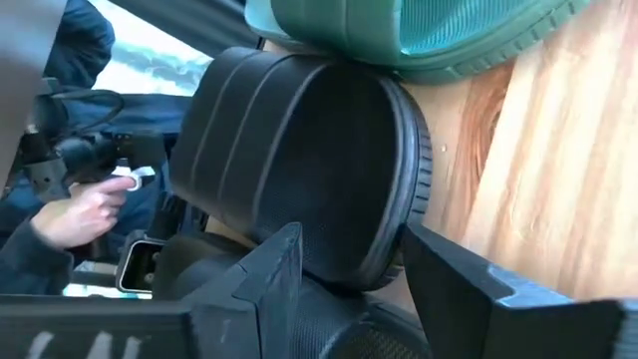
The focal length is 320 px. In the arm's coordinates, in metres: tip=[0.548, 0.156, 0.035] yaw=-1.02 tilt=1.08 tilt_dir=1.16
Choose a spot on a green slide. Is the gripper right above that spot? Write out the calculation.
Green slide: pixel (437, 40)
Going straight down, the gripper lands at: (368, 238)
Error right in the picture ≈ 0.038 m
Error up in the picture ≈ 0.064 m
Picture right, in the arm's axes = (cos(yaw), sin(yaw)) = (cos(-1.02), sin(-1.02)) = (0.523, -0.852)
Picture up, in the arm's axes = (-sin(yaw), cos(yaw)) = (0.852, 0.523)
Move = error right * picture right + error up * picture up = 0.038 * (0.523, -0.852) + 0.064 * (0.852, 0.523) = (0.074, 0.001) m
Goal = tip + move = (0.548, 0.156) + (0.074, 0.001) = (0.622, 0.157) m
Length of the move = sqrt(0.074^2 + 0.001^2) = 0.074 m
Lined up (within 0.02 m)? 0.074 >= 0.02, so no
